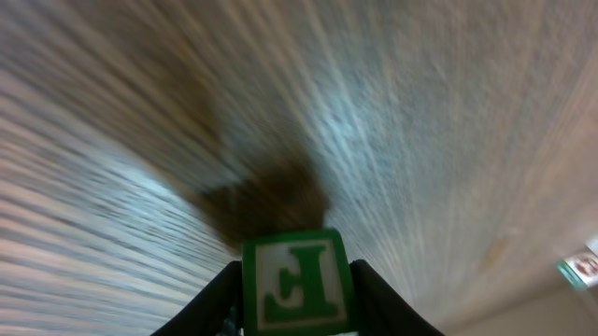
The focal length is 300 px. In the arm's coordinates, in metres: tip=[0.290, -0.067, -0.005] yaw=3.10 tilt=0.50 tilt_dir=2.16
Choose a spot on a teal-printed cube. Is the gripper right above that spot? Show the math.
Teal-printed cube: pixel (297, 283)
Where the gripper would land: (287, 246)
Error right in the picture ≈ -0.002 m
Error up in the picture ≈ 0.013 m, after correcting for the viewing angle (in raw pixels, the point is below the landing spot)
Picture right, in the arm's axes = (cos(yaw), sin(yaw)) = (cos(3.10), sin(3.10)) = (-0.999, 0.042)
Picture up, in the arm's axes = (-sin(yaw), cos(yaw)) = (-0.042, -0.999)
Move = error right × picture right + error up × picture up = -0.002 × (-0.999, 0.042) + 0.013 × (-0.042, -0.999) = (0.001, -0.013) m
Target = tip + move = (0.290, -0.067) + (0.001, -0.013) = (0.291, -0.080) m
Distance to move = √(0.001² + (-0.013)²) = 0.013 m
Lined up (within 0.02 m)? 0.013 < 0.02, so yes
